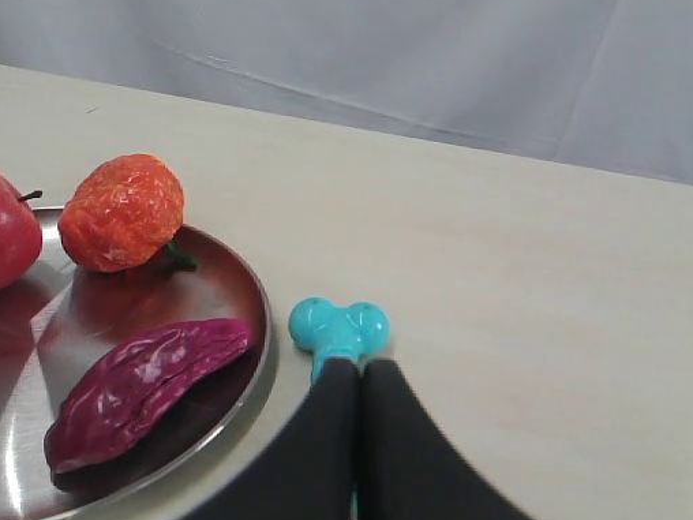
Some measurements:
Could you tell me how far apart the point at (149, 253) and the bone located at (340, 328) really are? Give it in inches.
5.3

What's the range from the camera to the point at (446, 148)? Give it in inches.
26.3

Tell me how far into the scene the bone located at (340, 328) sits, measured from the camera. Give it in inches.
15.1

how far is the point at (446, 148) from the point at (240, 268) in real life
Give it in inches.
12.3

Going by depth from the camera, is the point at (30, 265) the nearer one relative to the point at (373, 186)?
Yes

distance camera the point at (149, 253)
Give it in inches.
16.8

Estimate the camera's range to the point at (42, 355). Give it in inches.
14.7

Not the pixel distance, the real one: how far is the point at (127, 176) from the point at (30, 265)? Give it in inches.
3.1

